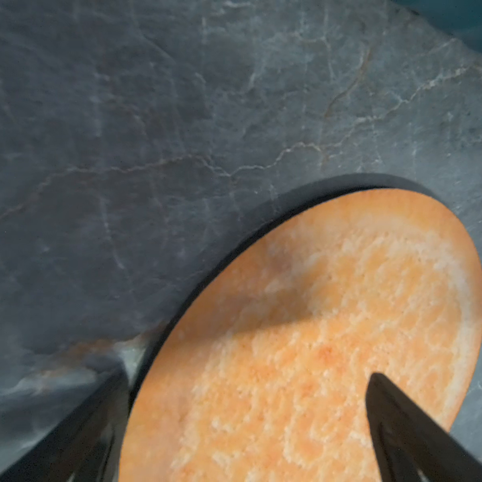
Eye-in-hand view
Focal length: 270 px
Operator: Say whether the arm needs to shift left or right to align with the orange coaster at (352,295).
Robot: right
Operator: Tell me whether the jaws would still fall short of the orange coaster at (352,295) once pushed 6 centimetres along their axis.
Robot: no
